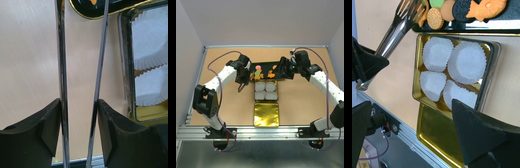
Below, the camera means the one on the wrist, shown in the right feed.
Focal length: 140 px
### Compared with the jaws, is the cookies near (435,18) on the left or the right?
Right.

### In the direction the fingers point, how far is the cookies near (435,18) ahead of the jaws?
23.6 centimetres.

